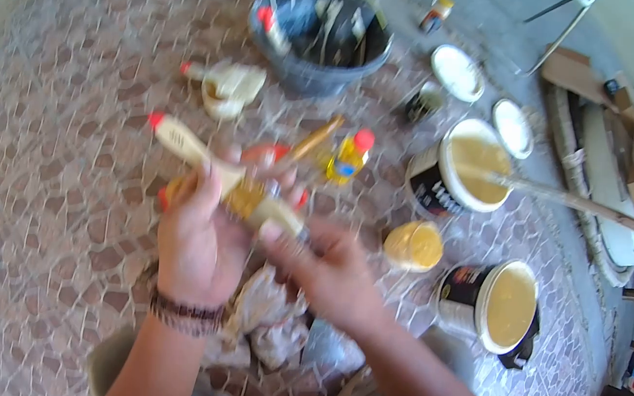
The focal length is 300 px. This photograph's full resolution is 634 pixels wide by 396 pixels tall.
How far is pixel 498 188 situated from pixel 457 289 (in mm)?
268

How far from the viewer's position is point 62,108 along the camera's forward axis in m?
0.574

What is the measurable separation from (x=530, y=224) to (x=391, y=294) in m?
0.539

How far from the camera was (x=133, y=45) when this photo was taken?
642 mm

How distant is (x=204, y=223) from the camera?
206mm

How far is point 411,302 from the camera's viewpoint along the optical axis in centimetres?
64.0

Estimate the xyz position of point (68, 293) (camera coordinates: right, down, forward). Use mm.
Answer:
(-561, 214, 486)

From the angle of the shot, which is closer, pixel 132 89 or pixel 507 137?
pixel 132 89

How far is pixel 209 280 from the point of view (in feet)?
0.670

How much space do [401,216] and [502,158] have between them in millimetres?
278

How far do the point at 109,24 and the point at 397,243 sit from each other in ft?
3.311

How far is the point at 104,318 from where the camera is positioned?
0.498m

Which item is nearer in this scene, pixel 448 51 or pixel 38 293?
pixel 38 293

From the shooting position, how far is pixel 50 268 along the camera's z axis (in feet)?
1.595

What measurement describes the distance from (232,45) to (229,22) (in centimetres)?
9.3

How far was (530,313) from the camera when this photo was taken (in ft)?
1.678

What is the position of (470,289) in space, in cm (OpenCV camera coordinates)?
(32.4, 17.4, 53.8)

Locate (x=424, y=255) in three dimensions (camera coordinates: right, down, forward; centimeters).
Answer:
(23.0, 11.6, 59.7)

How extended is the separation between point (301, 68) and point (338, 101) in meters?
0.218

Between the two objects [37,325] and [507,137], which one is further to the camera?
[507,137]

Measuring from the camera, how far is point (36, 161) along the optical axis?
524 mm
